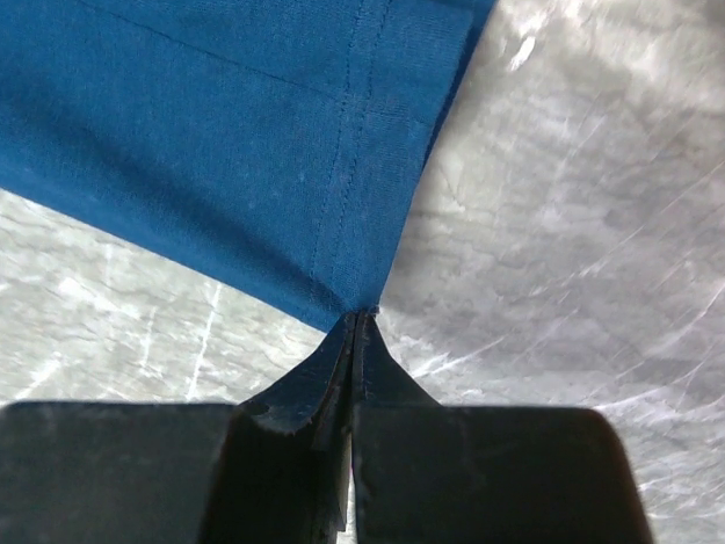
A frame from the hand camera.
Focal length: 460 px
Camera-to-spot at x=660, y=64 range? 12.5 centimeters
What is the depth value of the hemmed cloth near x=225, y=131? 14.7 centimeters
